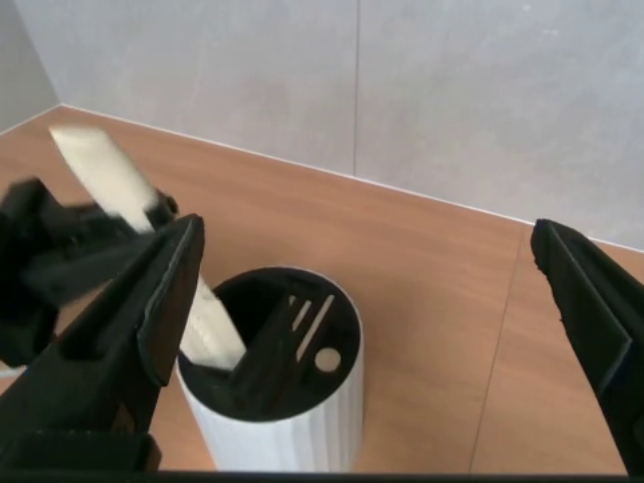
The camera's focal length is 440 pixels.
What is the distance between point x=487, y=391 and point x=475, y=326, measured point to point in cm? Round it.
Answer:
roughly 9cm
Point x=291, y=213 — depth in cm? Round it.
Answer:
roughly 75cm
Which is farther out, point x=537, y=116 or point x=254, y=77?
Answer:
point x=254, y=77
